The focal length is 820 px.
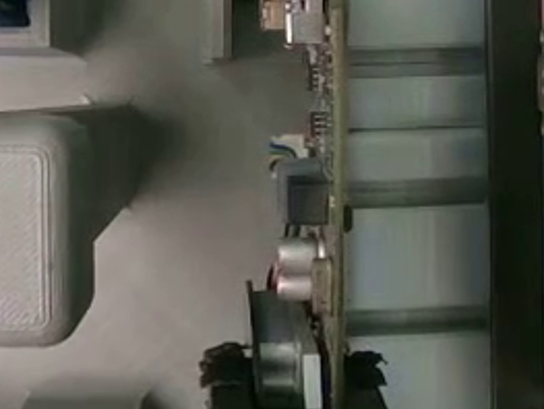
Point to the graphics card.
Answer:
(317, 168)

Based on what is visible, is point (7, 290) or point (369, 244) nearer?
point (7, 290)

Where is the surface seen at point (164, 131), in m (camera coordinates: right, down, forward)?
(-0.032, -0.022, 0.239)

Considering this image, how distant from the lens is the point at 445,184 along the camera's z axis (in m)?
0.250

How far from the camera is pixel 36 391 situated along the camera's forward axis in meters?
0.248

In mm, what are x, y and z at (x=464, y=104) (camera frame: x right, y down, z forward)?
(58, -31, 247)

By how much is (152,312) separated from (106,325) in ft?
0.046

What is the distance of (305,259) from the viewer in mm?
155

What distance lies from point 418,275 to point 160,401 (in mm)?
87

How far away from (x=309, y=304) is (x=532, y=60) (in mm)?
112

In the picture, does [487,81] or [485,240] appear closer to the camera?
[487,81]

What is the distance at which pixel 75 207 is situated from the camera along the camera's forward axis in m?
0.104

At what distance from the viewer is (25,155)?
9.8cm

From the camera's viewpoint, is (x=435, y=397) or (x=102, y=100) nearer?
(x=102, y=100)

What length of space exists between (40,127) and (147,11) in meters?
0.141

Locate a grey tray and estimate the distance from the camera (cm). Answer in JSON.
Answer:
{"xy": [152, 46], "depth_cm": 23.5}

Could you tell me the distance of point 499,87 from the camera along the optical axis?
0.749 ft

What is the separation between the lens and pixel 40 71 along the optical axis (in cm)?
23.4

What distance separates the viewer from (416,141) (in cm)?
24.8
